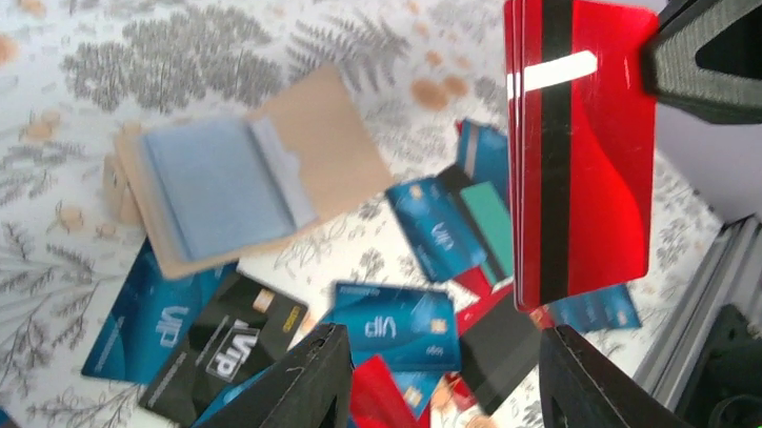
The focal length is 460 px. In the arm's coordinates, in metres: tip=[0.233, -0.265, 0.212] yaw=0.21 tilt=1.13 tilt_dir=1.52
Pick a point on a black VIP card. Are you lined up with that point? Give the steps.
Black VIP card: at (242, 330)
Spot straight below the gripper: below the picture
Offset right in the picture ≈ -0.028 m
Offset up in the picture ≈ 0.059 m
Picture right, in the arm's axes = (cos(yaw), sin(yaw)) = (cos(0.21), sin(0.21)) = (0.978, 0.208)
Picture up, in the arm's axes = (-sin(yaw), cos(yaw)) = (-0.208, 0.978)
Move = offset right * picture right + offset up * picture up = -0.028 * (0.978, 0.208) + 0.059 * (-0.208, 0.978) = (-0.040, 0.052) m
Target = tip + move = (0.233, -0.265) + (-0.040, 0.052) = (0.193, -0.213) m
Length of the move = sqrt((-0.040)^2 + 0.052^2) = 0.066 m
Lined up (within 0.02 m)? 0.066 >= 0.02, so no
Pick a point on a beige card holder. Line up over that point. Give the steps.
Beige card holder: at (317, 127)
Spot straight below the gripper: below the picture
Offset right in the picture ≈ -0.015 m
Offset up in the picture ≈ 0.195 m
Picture right, in the arm's axes = (cos(yaw), sin(yaw)) = (cos(0.21), sin(0.21)) = (0.978, 0.208)
Picture up, in the arm's axes = (-sin(yaw), cos(yaw)) = (-0.208, 0.978)
Move = offset right * picture right + offset up * picture up = -0.015 * (0.978, 0.208) + 0.195 * (-0.208, 0.978) = (-0.055, 0.188) m
Target = tip + move = (0.233, -0.265) + (-0.055, 0.188) = (0.178, -0.077) m
Length of the move = sqrt((-0.055)^2 + 0.188^2) = 0.196 m
Lined up already (within 0.02 m)? 0.196 >= 0.02, so no
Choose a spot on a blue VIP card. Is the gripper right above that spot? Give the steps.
Blue VIP card: at (159, 304)
Spot straight below the gripper: below the picture
Offset right in the picture ≈ -0.075 m
Offset up in the picture ≈ 0.067 m
Picture right, in the arm's axes = (cos(yaw), sin(yaw)) = (cos(0.21), sin(0.21)) = (0.978, 0.208)
Picture up, in the arm's axes = (-sin(yaw), cos(yaw)) = (-0.208, 0.978)
Move = offset right * picture right + offset up * picture up = -0.075 * (0.978, 0.208) + 0.067 * (-0.208, 0.978) = (-0.087, 0.050) m
Target = tip + move = (0.233, -0.265) + (-0.087, 0.050) = (0.146, -0.215) m
Length of the move = sqrt((-0.087)^2 + 0.050^2) = 0.100 m
Lined up (within 0.02 m)? 0.100 >= 0.02, so no
